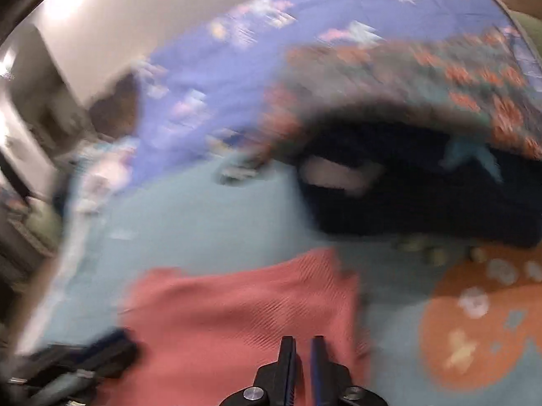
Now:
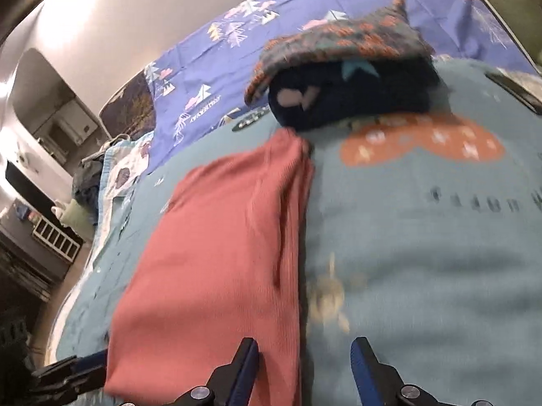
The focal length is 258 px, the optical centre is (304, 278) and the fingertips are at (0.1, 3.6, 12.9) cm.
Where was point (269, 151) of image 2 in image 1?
[299, 292]
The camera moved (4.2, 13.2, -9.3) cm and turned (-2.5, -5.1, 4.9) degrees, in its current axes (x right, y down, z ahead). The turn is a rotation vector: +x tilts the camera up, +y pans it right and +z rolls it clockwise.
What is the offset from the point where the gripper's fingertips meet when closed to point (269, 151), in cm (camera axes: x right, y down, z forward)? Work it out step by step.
Same point in image 1: (299, 292)
Lens distortion: too large to triangulate
Depth by eye ~ 23.1 cm
Right of the camera ~ -3.5 cm
Down from the camera ~ -12.6 cm
From the fingertips = (right, down, depth) - fingertips = (-3.5, -12.6, 23.1) - (0.1, 3.6, 12.9) = (-3.6, -16.2, 10.2) cm
Would the fingertips close on that exact spot? no
